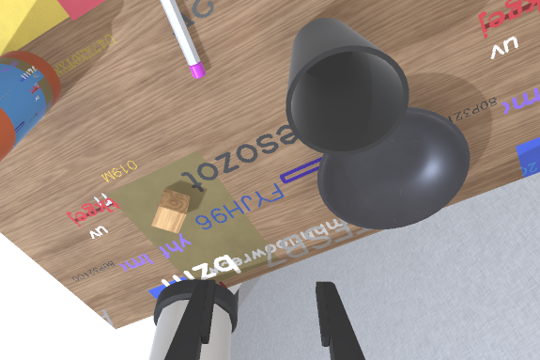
Am I, at my fingertips, closer than 38 centimeters to the bottle? Reply YES or NO. YES
Estimate how far from the lens the bowl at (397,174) is. (in cm) 34.9 centimeters
Is the block at (171,211) beyond where the jaws end up after a 40 centimeters advance along their pointing direction? Reply YES or NO. NO
What lateral and vertical jog brings the TCP onto the line toward the cup in cm? 5.3 centimeters to the right / 0.3 centimeters up
